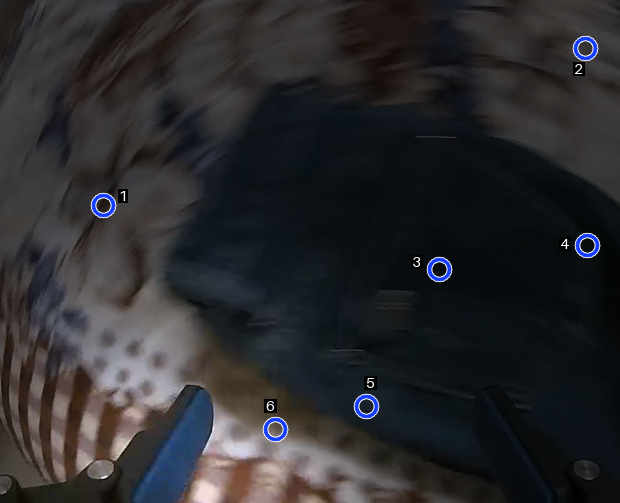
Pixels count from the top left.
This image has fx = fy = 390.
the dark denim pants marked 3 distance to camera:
196 millimeters.
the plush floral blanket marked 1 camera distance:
254 millimeters.
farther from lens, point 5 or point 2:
Point 2.
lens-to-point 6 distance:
200 millimeters.
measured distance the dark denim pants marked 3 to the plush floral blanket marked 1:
230 millimeters.
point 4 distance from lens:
184 millimeters.
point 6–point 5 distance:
54 millimeters.
